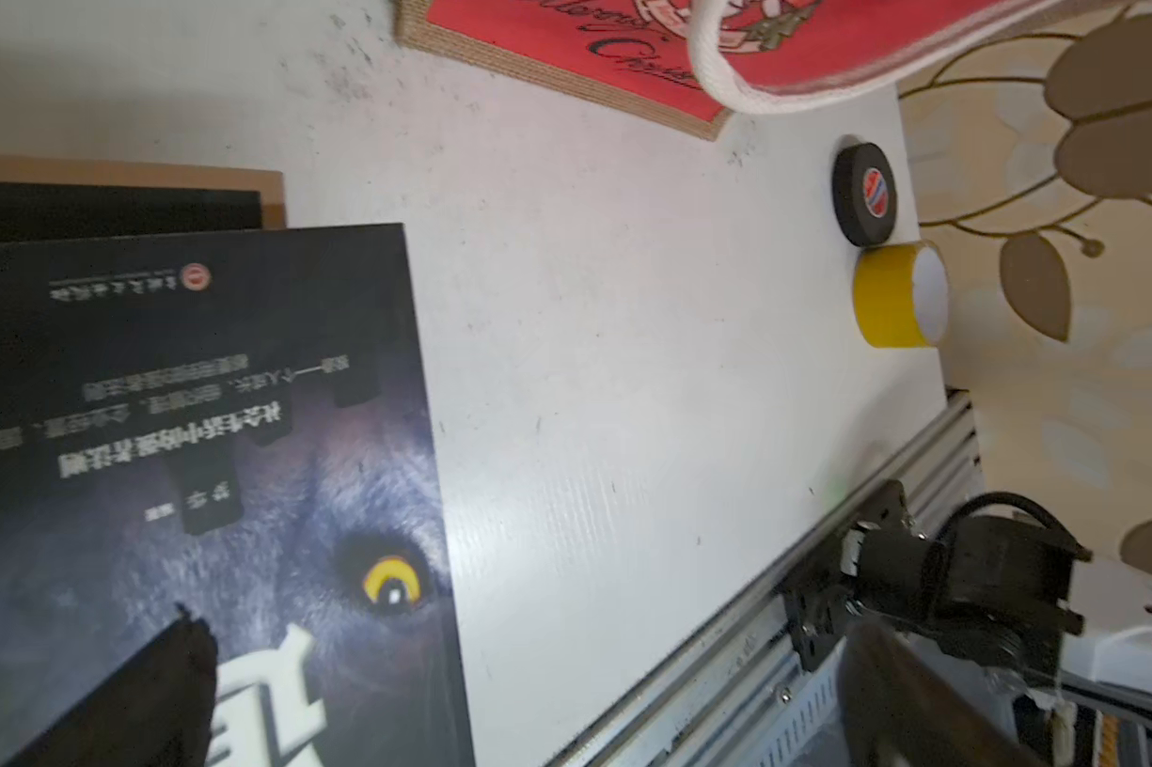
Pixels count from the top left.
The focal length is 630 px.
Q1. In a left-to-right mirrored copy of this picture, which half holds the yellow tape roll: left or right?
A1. left

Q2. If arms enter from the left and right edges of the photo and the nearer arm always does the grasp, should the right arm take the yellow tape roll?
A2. yes

